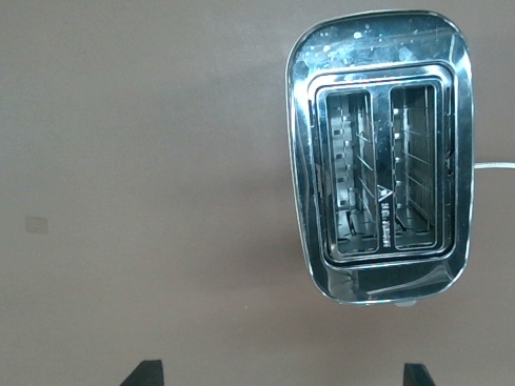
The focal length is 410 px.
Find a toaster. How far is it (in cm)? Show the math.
Position in the image: (380, 212)
Edge pixels: (343, 17), (471, 216)
Size in pixels = √((471 − 343)² + (216 − 17)²) = 237 px
Actual size ≈ 19.7 cm
Distance from the camera = focal length × actual size ÷ size in pixels = 410 × 19.7 ÷ 237 = 34.1 cm
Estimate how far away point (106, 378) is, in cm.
61.1
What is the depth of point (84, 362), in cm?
60.3
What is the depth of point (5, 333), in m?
0.588
